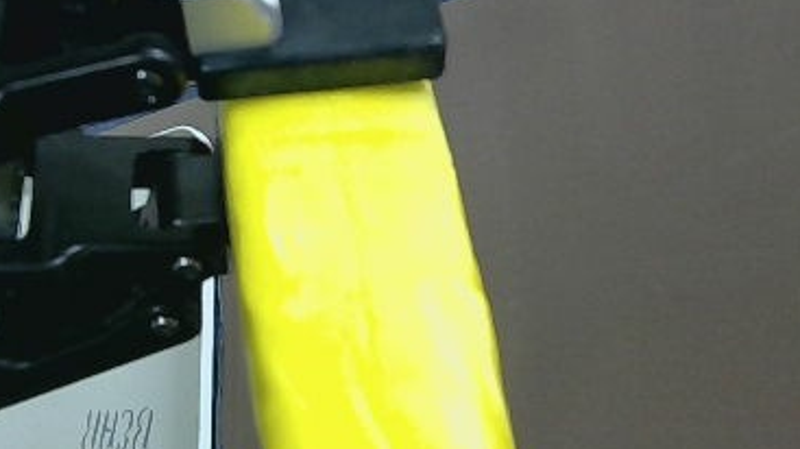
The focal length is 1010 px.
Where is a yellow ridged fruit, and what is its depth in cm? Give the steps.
Location: (369, 323)
Edges: (258, 417), (497, 376)
Size in pixels = √((497 − 258)² + (417 − 376)²) = 242 px
Real size ≈ 3.4 cm
Distance = focal length × real size / size in pixels = 1010 × 3.4 / 242 = 14.2 cm
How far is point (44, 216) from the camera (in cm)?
18.9
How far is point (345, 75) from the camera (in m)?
0.159
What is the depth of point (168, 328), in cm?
20.3
